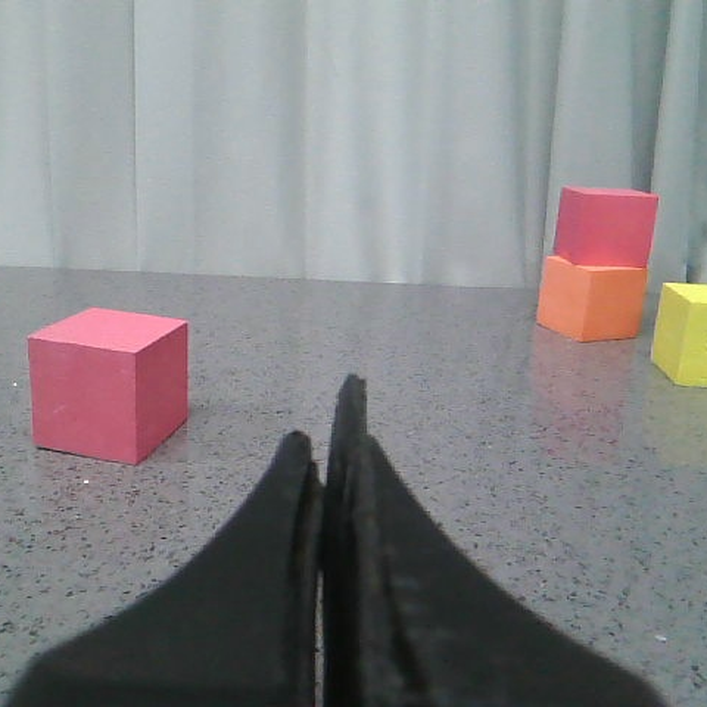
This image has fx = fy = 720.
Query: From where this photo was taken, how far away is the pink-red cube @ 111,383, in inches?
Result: 14.1 in.
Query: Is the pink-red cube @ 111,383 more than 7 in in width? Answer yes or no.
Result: No.
